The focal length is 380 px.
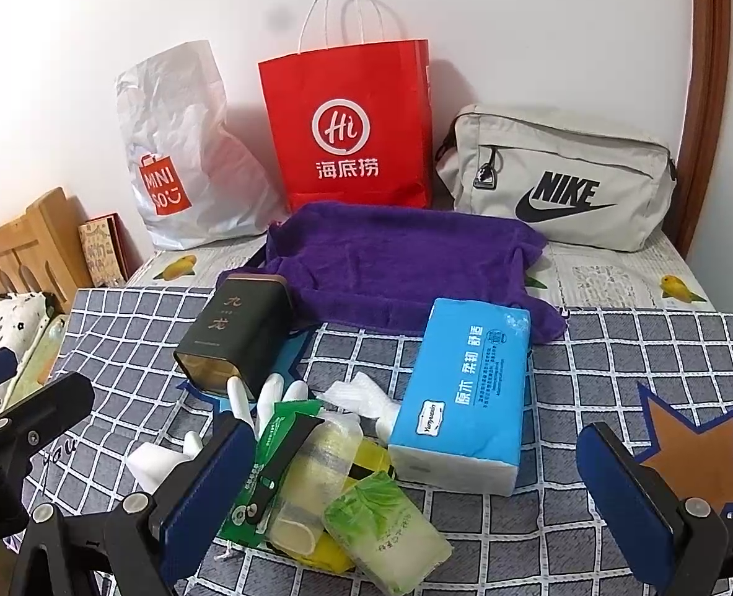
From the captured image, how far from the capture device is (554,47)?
466 mm

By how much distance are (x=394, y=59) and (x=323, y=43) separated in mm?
190

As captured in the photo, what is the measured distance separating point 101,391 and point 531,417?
1.572ft

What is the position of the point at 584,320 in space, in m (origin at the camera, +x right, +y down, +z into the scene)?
(0.228, 0.023, 0.354)

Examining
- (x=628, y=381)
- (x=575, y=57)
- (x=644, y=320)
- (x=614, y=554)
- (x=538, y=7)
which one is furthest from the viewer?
(x=575, y=57)

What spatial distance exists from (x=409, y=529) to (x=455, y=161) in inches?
19.20

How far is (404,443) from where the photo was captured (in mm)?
235

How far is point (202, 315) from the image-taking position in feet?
1.19

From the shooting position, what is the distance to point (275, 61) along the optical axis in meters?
0.46

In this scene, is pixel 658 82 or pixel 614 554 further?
pixel 658 82

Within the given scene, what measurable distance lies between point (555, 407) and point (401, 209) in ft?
1.15

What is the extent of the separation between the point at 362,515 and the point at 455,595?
3.43 inches

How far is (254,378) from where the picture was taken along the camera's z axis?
1.119 feet

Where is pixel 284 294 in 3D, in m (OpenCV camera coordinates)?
(-0.086, -0.004, 0.393)

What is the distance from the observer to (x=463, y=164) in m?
0.52

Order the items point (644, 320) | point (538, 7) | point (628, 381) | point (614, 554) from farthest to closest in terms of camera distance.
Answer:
point (538, 7) → point (644, 320) → point (628, 381) → point (614, 554)

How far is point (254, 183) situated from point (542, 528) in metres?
0.58

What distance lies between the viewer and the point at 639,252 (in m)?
0.46

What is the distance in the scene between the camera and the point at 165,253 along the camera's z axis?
618 mm

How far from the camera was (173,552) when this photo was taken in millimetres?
58

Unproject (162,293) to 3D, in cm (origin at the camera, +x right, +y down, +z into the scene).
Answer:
(-28.9, -0.8, 48.2)

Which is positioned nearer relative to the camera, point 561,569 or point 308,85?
point 561,569

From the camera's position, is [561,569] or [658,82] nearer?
[561,569]
